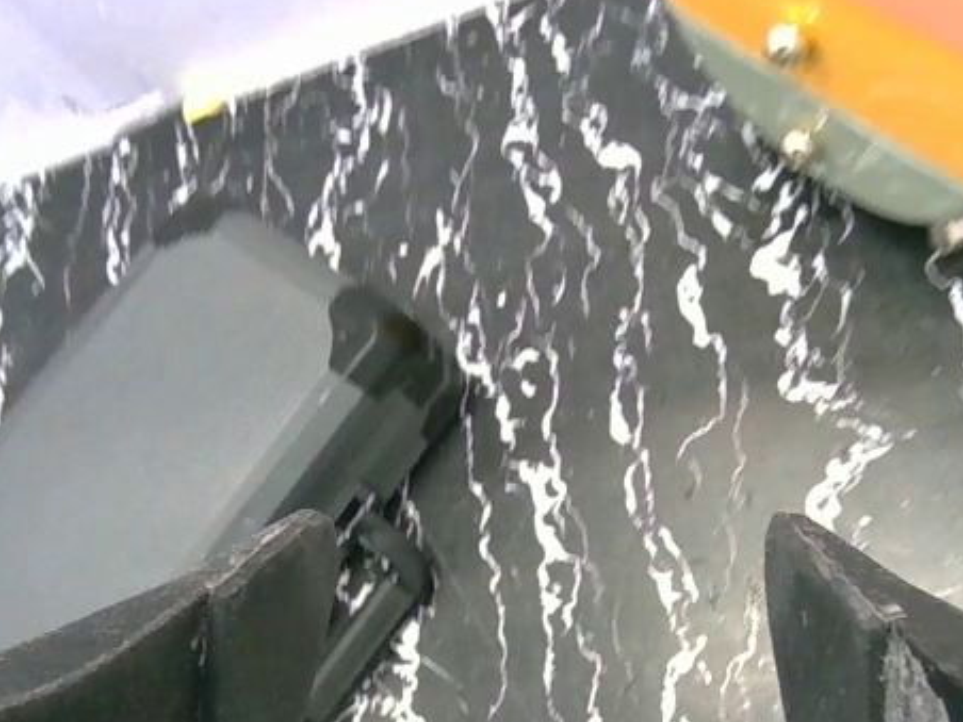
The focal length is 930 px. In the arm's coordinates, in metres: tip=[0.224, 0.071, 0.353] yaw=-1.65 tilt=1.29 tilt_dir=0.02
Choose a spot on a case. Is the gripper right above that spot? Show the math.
Case: at (241, 399)
Spot straight below the gripper: (789, 720)
Offset right in the picture ≈ -0.265 m
Offset up in the picture ≈ 0.166 m
Picture right, in the arm's axes = (cos(yaw), sin(yaw)) = (cos(-1.65), sin(-1.65)) = (-0.079, -0.997)
Picture up, in the arm's axes = (-sin(yaw), cos(yaw)) = (0.997, -0.079)
Move = offset right × picture right + offset up × picture up = -0.265 × (-0.079, -0.997) + 0.166 × (0.997, -0.079) = (0.186, 0.251) m
Target = tip + move = (0.224, 0.071) + (0.186, 0.251) = (0.410, 0.322) m
Length of the move = √(0.186² + 0.251²) = 0.312 m
Lined up (within 0.02 m)? 0.312 ≥ 0.02, so no
